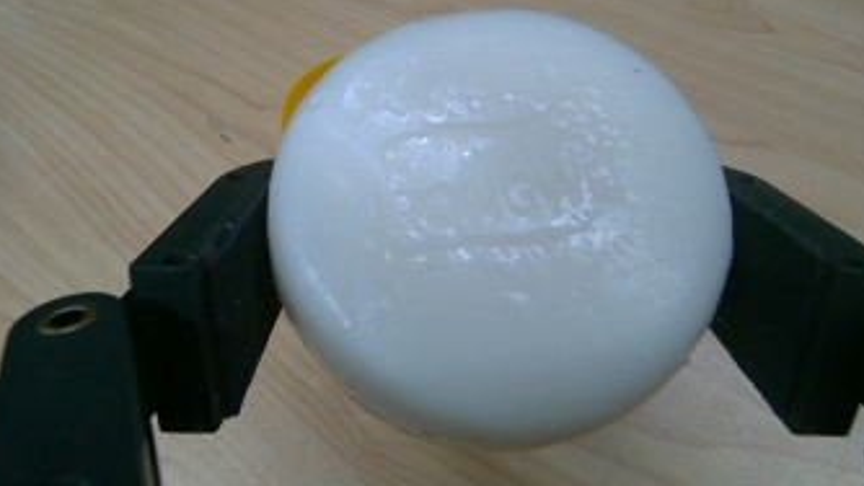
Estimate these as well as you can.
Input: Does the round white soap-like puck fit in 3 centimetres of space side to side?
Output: no
